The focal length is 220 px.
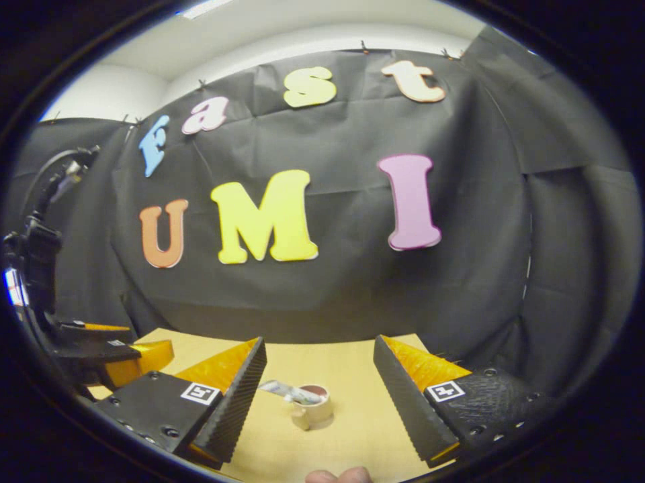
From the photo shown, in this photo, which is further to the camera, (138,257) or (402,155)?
(138,257)

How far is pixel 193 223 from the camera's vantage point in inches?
26.82

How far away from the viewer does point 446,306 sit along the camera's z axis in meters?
0.59

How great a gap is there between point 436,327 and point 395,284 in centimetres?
24.4

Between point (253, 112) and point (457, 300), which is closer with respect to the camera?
point (457, 300)

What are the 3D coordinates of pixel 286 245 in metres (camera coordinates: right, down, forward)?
(-0.109, 0.015, 0.650)

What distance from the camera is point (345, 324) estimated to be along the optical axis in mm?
650

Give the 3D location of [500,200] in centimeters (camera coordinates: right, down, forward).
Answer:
(59.9, -16.3, 53.4)

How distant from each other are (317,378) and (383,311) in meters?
0.31

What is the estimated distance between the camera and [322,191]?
24.94 inches

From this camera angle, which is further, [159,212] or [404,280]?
[159,212]

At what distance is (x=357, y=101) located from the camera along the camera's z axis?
24.89 inches

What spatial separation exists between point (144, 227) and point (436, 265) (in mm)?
1139

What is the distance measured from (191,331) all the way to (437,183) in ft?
3.50

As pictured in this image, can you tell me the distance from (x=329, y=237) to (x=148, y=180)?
88.5 cm

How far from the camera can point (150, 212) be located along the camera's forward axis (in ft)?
2.32

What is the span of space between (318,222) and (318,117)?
0.43m

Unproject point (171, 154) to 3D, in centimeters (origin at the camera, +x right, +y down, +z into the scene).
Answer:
(-65.6, -43.7, 70.5)

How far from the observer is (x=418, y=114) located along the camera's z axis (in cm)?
58.7

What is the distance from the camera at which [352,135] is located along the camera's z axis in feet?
2.06

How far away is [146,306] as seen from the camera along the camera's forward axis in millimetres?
697
